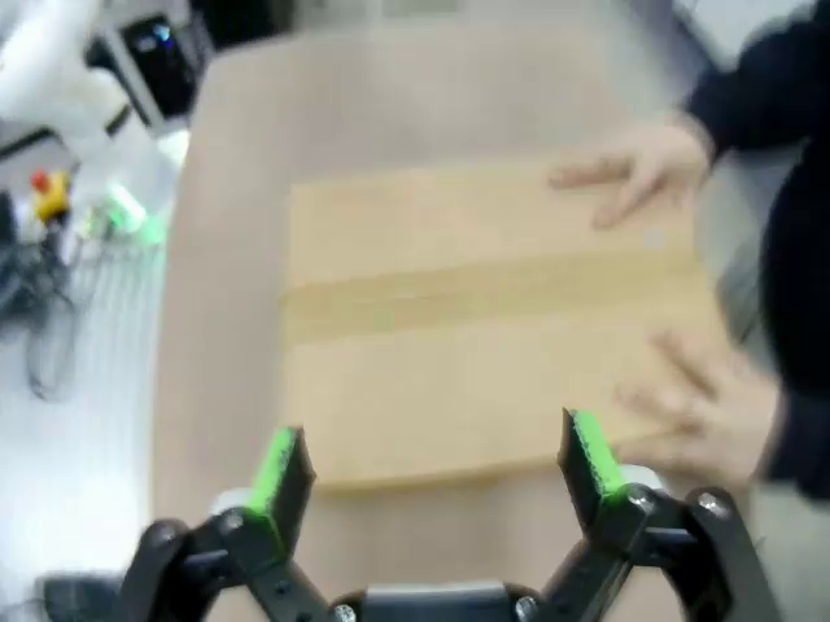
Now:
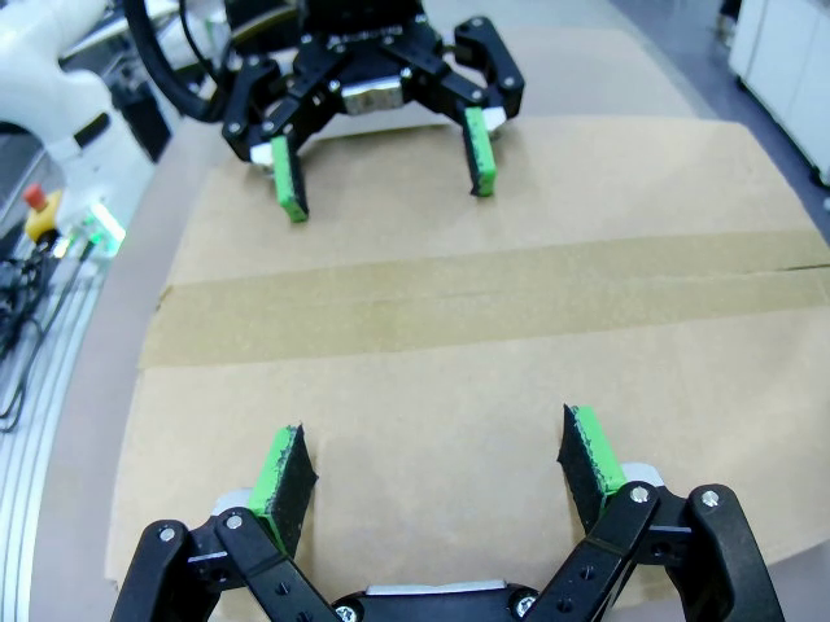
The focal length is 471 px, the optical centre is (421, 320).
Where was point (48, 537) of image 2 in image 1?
[165, 479]
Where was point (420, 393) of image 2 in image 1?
[453, 358]
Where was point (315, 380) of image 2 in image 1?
[395, 353]
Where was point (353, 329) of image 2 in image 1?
[410, 323]
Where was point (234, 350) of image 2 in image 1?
[340, 338]
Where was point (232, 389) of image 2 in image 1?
[346, 362]
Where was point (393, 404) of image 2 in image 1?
[440, 365]
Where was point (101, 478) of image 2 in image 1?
[205, 426]
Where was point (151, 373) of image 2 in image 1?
[285, 356]
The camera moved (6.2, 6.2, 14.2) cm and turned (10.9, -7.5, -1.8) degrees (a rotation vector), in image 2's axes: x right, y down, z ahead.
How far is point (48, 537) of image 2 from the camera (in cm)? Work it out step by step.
Match in image 1: (165, 479)
Lens distortion: too large to triangulate
Depth ~ 22.2 cm
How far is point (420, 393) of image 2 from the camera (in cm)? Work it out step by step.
Match in image 1: (453, 358)
Lens distortion: small
With the camera's turn undone = (453, 358) rotated by (-10.9, 7.5, 1.8) degrees = (516, 454)
Disparity in x = 516 - 420 = 96 px
Pixels from centre = 516 - 421 = 95 px
Depth = (focal length * move right - pixels from centre * move ahead) / disparity = (471 * 6.2 - 95 * 14.2) / 96 = (2920.2 - 1349) / 96 = 1571.2 / 96 = 16.4 cm
